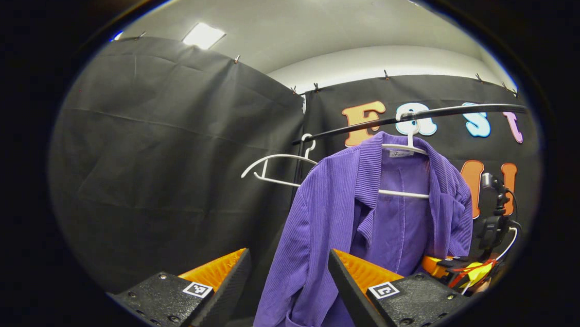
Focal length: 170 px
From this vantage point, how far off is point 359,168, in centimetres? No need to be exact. 25 cm
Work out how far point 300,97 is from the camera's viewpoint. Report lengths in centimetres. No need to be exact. 129 cm
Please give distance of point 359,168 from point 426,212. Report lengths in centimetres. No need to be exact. 19 cm
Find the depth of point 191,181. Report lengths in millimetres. 616 mm
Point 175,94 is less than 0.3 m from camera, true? no
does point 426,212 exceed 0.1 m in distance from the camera yes
